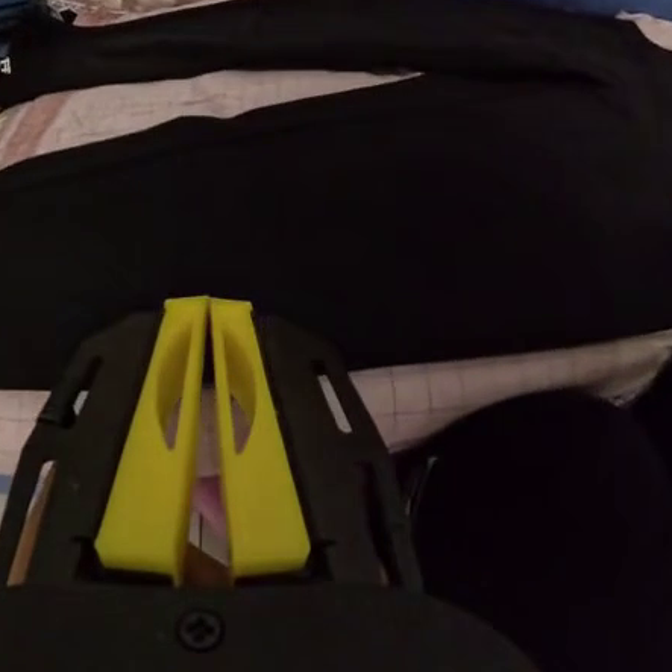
Verify: the spot at (410, 99) has smaller depth from the camera than the spot at (299, 178).

No.

Verify: the spot at (480, 273) has smaller depth from the camera than the spot at (116, 25).

Yes.

depth from camera for the spot at (340, 254)
Roughly is fine. Tell me briefly.

The distance between the lens and the spot at (340, 254) is 33 centimetres.

Checking: how far is the spot at (235, 234) from my camera right now? Roughly is fine. Tell me briefly.

From where the picture was taken, the spot at (235, 234) is about 33 centimetres away.

Does the spot at (217, 243) sit beyond the 60 centimetres mark from the camera?

No.

how far the spot at (116, 25) from the spot at (217, 243)
Roughly is fine. Tell me briefly.

The estimated distance from the spot at (217, 243) to the spot at (116, 25) is 69 centimetres.

Roughly how far is the spot at (299, 178) from the spot at (340, 254) in the actual scene? Roughly is fine. Tell me briefly.

Straight-line distance, the spot at (299, 178) to the spot at (340, 254): 10 centimetres.

